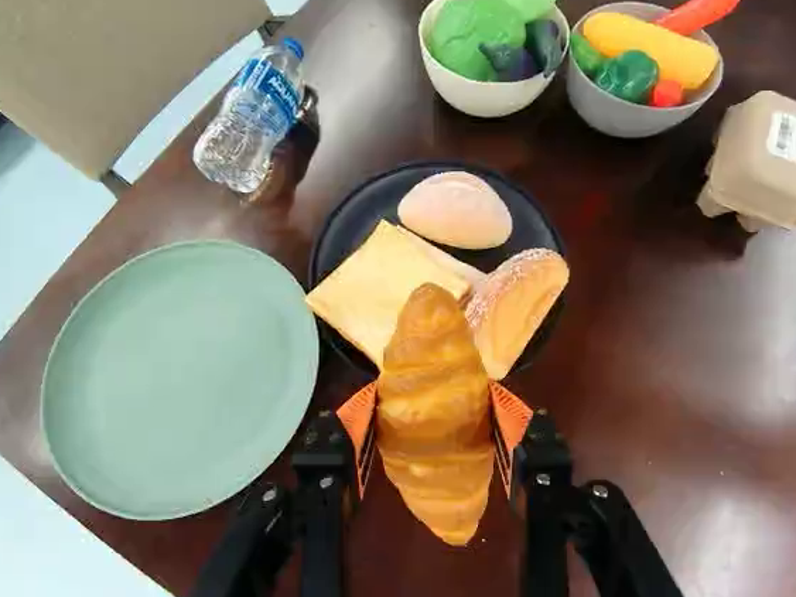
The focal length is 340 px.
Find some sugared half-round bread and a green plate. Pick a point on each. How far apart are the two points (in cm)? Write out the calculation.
Sugared half-round bread: at (506, 311), depth ≈ 27.9 cm
Green plate: at (180, 379), depth ≈ 31.9 cm
Difference across the image ≈ 30.6 cm
Depth difference = 31.9 - 27.9 = 4.0 cm
Total distance = √(difference across the image² + depth difference²) = √(30.6² + 4.0²) = 30.9 cm
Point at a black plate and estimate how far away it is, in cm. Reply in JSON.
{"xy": [373, 201], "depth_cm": 36.8}
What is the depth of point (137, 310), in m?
0.34
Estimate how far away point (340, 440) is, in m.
0.13
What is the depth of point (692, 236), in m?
0.36
